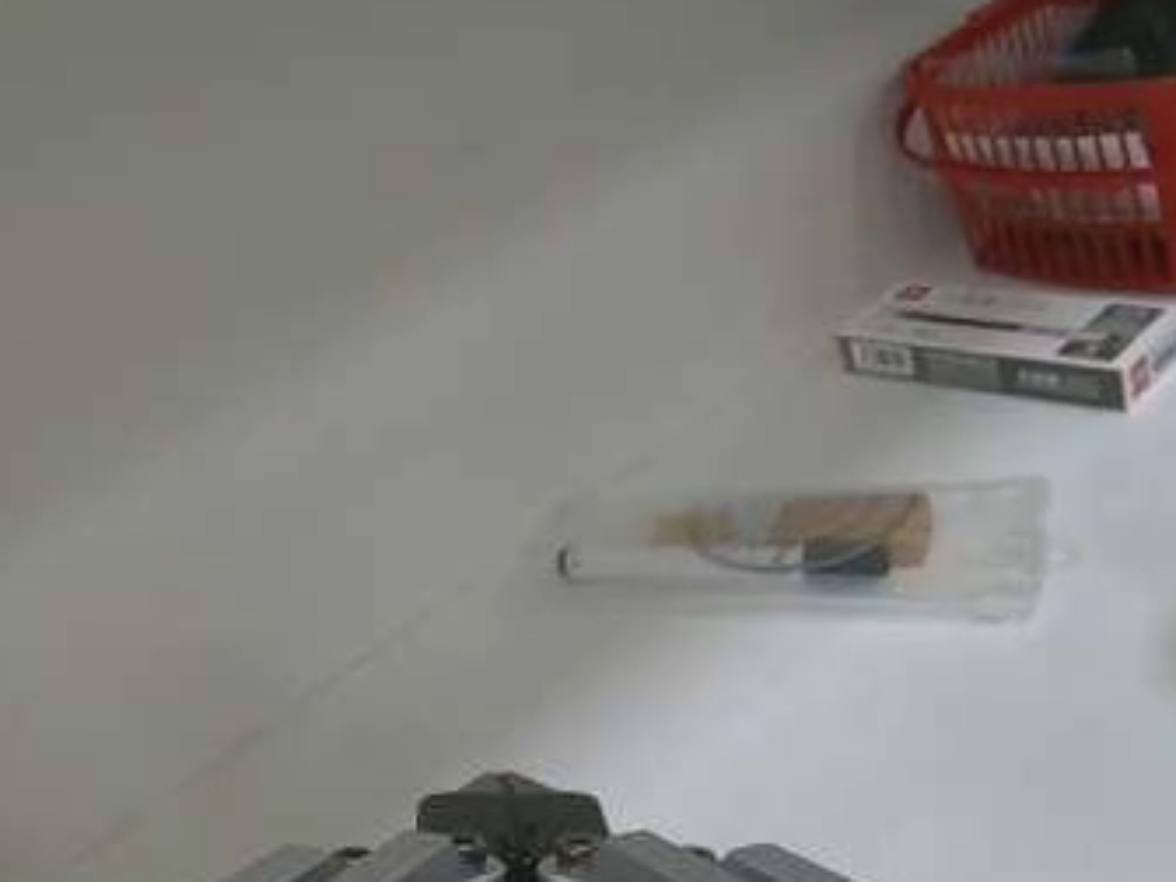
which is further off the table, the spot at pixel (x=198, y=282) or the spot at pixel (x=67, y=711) The spot at pixel (x=198, y=282)
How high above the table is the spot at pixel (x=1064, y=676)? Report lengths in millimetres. 0 mm
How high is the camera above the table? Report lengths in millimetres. 318 mm
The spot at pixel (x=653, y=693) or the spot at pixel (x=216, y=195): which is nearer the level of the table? The spot at pixel (x=653, y=693)
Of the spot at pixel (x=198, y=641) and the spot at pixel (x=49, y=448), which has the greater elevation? The spot at pixel (x=49, y=448)
